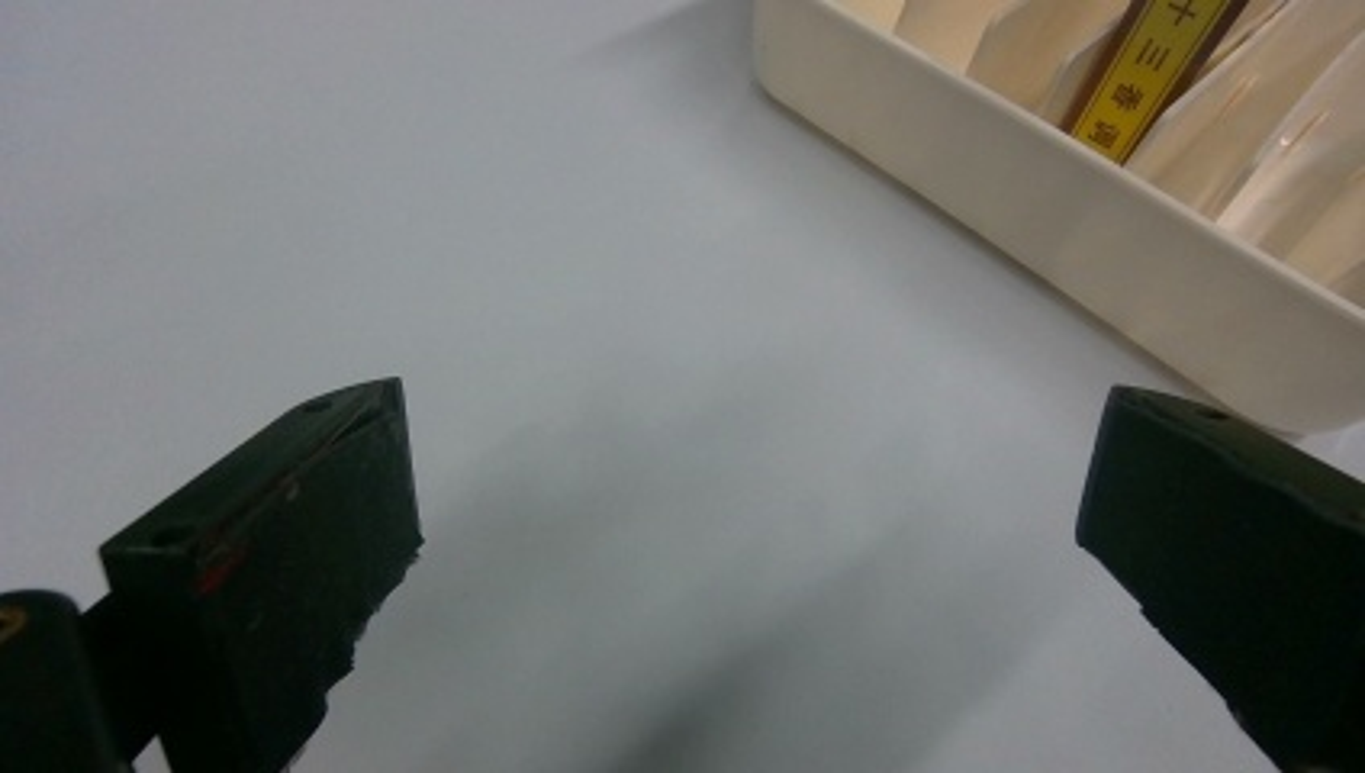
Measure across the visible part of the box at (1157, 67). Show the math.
True span ~ 2.0 cm
Edges: (1120, 42), (1186, 88)
Span in the image = sqrt((1186 - 1120)**2 + (88 - 42)**2) = 80 px
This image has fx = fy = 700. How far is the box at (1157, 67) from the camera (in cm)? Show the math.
Distance = focal length * true span / span in the image = 700 * 2.0 / 80 = 17.5 cm
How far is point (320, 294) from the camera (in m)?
0.21
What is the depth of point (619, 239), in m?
0.22
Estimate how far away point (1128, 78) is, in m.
0.18
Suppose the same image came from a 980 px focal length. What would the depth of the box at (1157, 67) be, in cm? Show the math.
Distance = focal length * true span / span in the image = 980 * 2.0 / 80 = 24.5 cm
